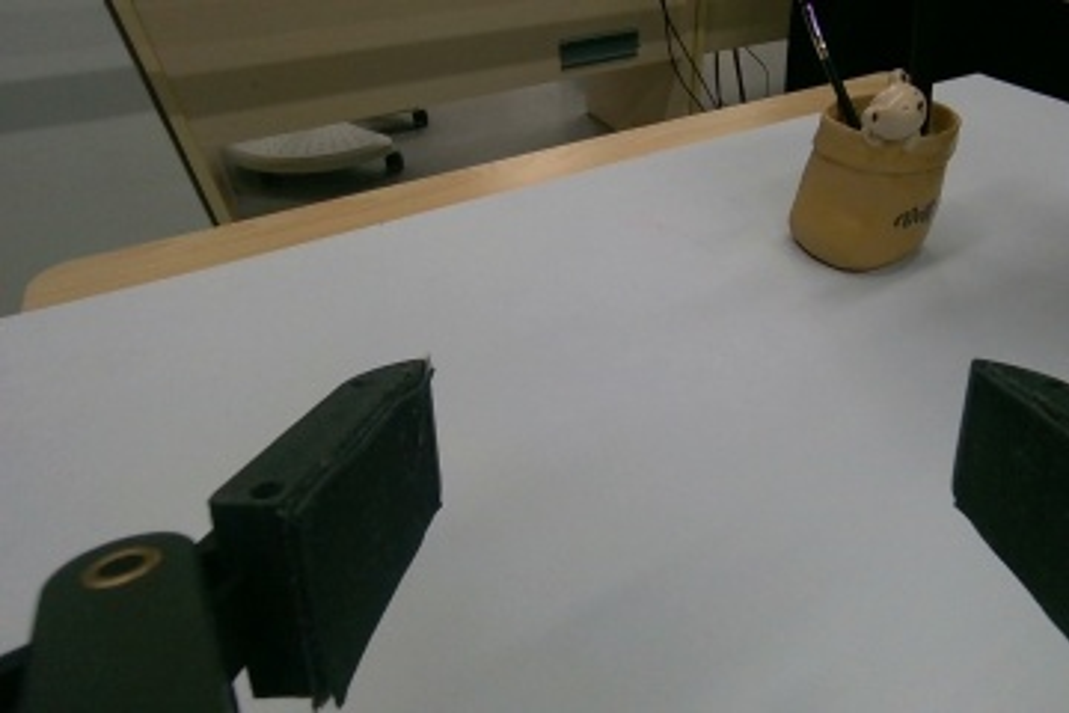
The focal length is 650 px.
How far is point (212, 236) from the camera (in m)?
0.444
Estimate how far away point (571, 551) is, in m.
0.232
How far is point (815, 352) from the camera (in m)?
0.317
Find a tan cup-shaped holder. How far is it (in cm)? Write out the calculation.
Position in the image: (868, 197)
Edge pixels: (810, 160), (940, 201)
Size in the image = sqrt((940 - 810)^2 + (201 - 160)^2) = 136 px
Real size: about 7.6 cm
Depth = focal length * real size / size in the image = 650 * 7.6 / 136 = 36.3 cm
